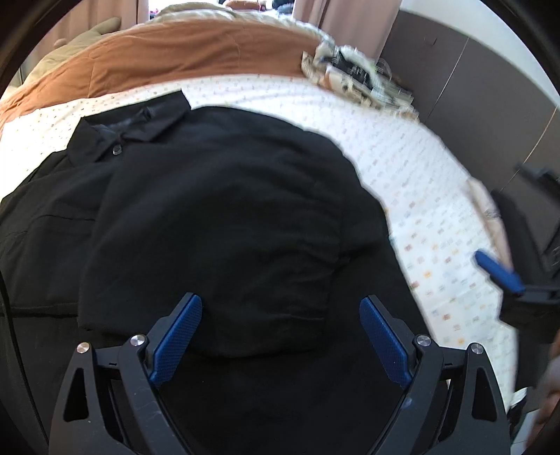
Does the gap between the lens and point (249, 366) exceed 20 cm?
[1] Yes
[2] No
2
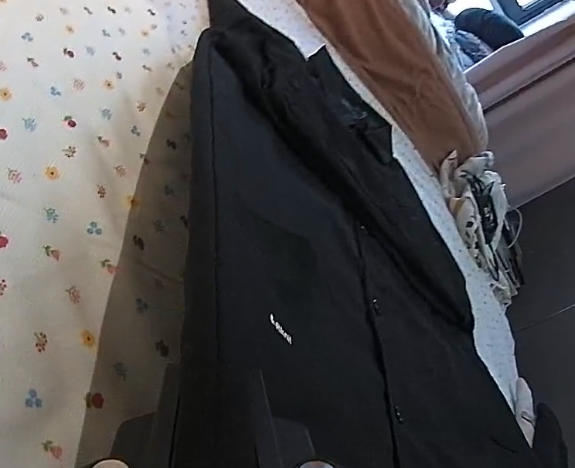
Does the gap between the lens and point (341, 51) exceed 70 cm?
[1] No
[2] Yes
2
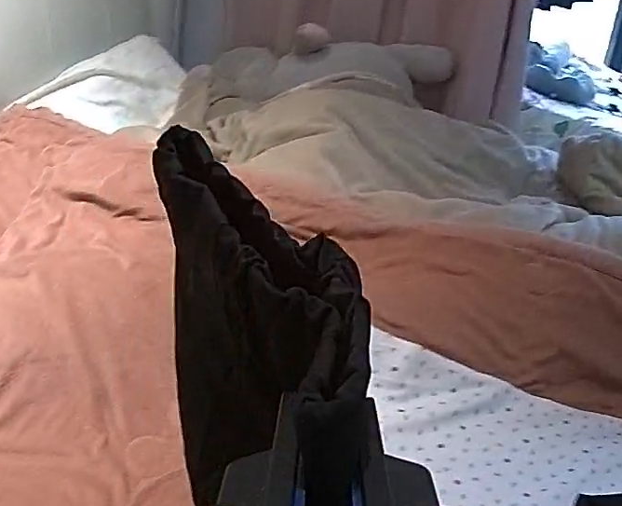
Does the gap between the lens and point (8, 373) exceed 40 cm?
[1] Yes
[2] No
1
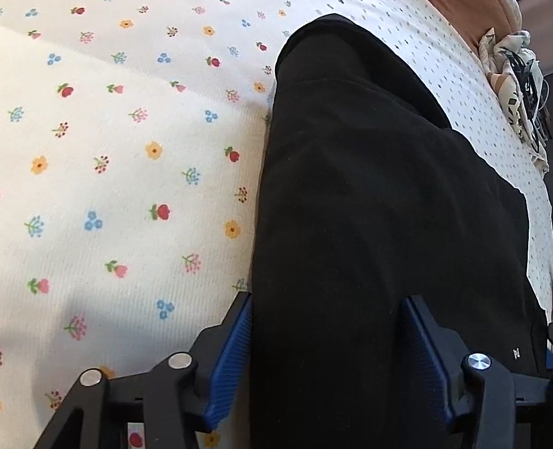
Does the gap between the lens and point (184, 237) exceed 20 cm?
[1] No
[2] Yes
1
